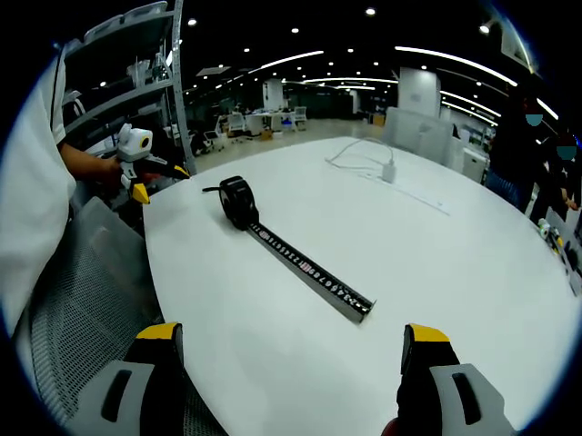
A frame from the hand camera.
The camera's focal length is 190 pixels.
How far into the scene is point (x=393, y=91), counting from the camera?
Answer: 147.4 in.
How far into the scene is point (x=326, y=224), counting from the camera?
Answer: 13.4 in.
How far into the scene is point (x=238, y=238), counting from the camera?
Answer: 12.5 in.
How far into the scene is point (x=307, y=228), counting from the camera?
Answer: 13.2 in.
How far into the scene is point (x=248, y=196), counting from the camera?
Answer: 12.5 in.
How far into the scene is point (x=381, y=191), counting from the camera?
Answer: 17.8 in.
